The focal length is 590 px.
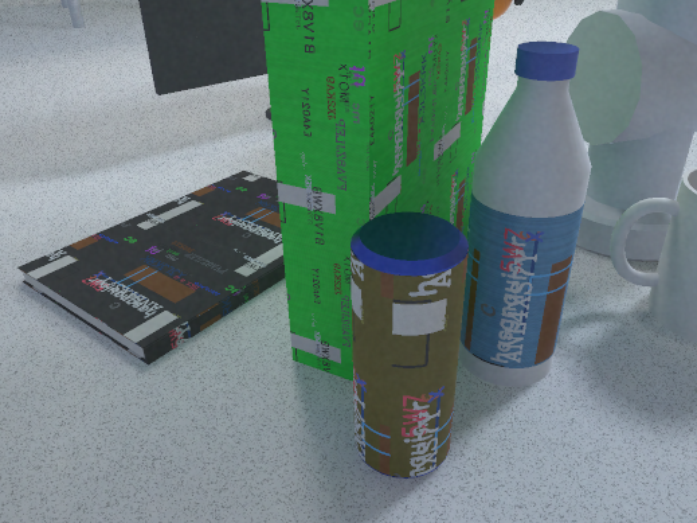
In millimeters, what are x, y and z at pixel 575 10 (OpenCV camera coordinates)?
(625, -691, 1606)

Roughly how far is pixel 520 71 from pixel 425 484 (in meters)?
0.217

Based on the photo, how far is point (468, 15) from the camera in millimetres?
376

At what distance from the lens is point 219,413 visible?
0.358 metres

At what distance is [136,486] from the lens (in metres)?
0.316

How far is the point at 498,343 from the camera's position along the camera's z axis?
1.171 ft

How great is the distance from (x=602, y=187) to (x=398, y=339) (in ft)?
1.066

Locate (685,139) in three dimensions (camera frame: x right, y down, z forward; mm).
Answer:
(270, -98, 468)

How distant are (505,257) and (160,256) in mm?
290

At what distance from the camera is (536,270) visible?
0.327 meters

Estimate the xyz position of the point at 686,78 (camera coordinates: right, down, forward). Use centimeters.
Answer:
(24.7, -13.3, 42.5)

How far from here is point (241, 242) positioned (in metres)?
0.505

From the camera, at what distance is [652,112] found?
0.432 m

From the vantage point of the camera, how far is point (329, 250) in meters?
0.335

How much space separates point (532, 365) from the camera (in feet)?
1.193
